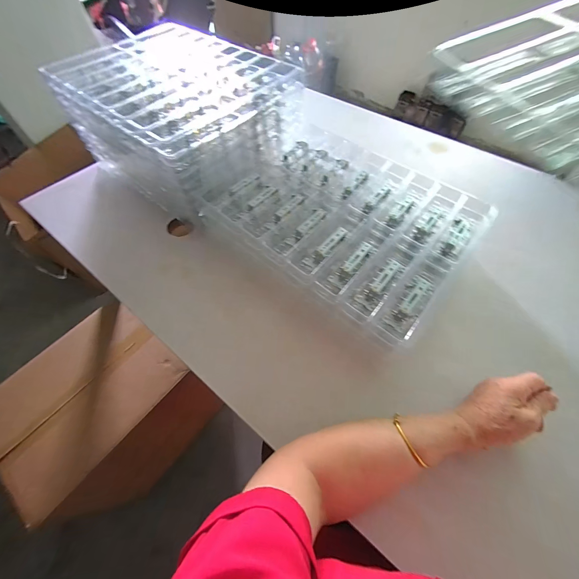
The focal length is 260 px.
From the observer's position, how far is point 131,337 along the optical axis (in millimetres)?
736

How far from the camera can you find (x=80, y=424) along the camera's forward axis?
0.642 metres

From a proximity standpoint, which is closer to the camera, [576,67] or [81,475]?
[576,67]

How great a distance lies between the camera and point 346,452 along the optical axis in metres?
0.301

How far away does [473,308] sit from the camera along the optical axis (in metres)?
0.486

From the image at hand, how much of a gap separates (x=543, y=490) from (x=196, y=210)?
67.9 cm

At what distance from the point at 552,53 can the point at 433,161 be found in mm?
408

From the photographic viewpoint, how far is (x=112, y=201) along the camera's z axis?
0.695m

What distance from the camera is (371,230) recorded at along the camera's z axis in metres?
0.471

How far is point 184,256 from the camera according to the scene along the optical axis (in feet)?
1.734

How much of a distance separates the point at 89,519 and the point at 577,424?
1436 millimetres

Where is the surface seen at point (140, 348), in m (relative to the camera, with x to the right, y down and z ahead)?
(-0.409, 0.161, 0.725)

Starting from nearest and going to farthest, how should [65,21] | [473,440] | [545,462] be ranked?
1. [473,440]
2. [545,462]
3. [65,21]

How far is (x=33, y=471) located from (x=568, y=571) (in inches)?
37.09

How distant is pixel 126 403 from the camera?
66.8 centimetres

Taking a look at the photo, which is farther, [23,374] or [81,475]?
[23,374]

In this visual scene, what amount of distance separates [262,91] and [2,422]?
0.979 meters

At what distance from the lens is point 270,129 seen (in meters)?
0.579

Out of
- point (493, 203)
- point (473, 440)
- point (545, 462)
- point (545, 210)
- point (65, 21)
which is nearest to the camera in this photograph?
point (473, 440)

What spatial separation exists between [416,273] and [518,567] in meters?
0.388

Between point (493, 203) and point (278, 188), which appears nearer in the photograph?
point (278, 188)

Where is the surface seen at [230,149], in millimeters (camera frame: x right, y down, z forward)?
(-115, -274, 518)

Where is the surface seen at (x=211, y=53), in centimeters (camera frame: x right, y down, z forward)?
(-17.6, -53.4, 59.7)
